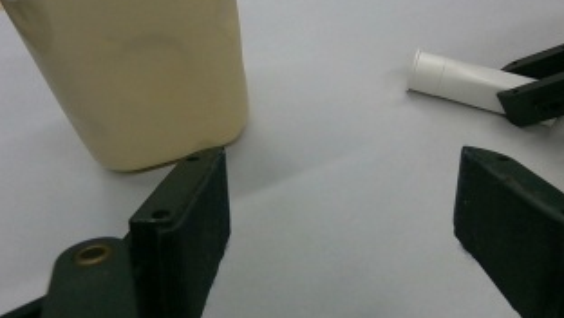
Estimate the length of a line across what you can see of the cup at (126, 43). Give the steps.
True size ≈ 8.1 cm
Endpoints: (33, 56), (239, 28)
Size in pixels = √((239 - 33)² + (56 - 28)²) = 208 px
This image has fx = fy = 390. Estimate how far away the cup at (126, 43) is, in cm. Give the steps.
Depth = focal length × true size / size in pixels = 390 × 8.1 / 208 = 15.2 cm
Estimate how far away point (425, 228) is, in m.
0.185
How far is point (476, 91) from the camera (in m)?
0.233
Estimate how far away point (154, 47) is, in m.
0.155
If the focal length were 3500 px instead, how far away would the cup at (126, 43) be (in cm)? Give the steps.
Depth = focal length × true size / size in pixels = 3500 × 8.1 / 208 = 136.3 cm
